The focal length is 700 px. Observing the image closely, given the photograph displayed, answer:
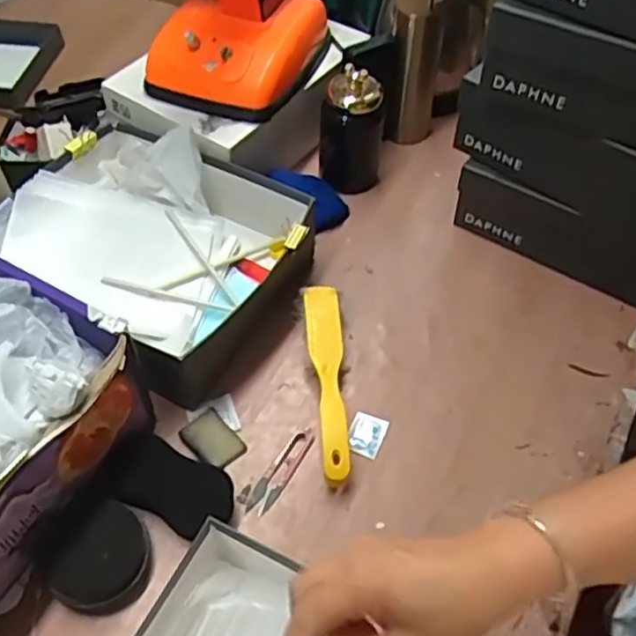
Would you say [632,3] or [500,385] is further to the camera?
[500,385]

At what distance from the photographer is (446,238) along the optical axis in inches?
34.33

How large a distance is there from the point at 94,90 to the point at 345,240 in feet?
1.310

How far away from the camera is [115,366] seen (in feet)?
1.943

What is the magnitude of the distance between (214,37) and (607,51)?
16.66 inches

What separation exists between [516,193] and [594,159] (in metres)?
0.105

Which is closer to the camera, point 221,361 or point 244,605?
point 244,605

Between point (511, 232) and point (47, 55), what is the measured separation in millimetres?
766

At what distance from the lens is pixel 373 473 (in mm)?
689

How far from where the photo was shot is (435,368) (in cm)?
76.1

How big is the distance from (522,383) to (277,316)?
10.51 inches

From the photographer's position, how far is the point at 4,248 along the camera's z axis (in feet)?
2.567

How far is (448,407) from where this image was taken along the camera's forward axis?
726mm

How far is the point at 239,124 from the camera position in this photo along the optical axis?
823 millimetres

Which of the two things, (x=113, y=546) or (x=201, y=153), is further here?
(x=201, y=153)

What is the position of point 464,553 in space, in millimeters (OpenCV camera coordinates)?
(79, 128, 388)

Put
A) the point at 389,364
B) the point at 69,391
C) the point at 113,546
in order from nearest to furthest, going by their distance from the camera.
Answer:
1. the point at 69,391
2. the point at 113,546
3. the point at 389,364

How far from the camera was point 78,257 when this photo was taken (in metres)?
0.802

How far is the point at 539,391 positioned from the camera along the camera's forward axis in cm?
74.2

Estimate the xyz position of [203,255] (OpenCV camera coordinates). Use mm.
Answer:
(-134, -73, 812)

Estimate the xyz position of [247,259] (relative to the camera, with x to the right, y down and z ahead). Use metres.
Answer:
(-0.084, -0.069, 0.822)

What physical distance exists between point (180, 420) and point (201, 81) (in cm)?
40.3

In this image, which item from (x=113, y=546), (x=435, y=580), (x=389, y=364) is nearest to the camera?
(x=435, y=580)
